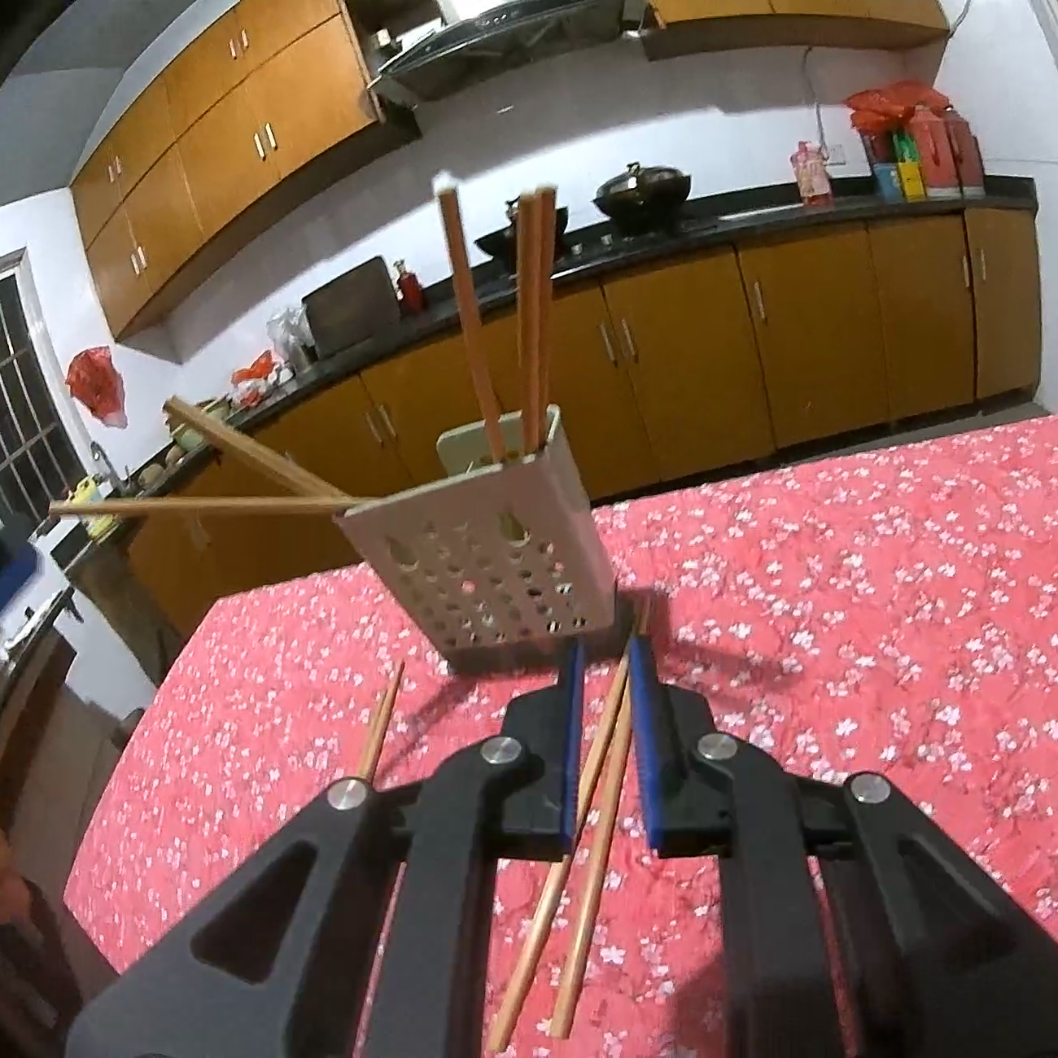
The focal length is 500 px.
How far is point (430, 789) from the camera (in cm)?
6.7
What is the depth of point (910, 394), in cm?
137.5
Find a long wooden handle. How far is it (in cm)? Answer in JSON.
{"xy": [227, 439], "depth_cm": 20.2}
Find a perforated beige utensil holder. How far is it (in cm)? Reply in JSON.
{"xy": [493, 556], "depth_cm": 26.3}
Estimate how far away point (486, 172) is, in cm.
146.4
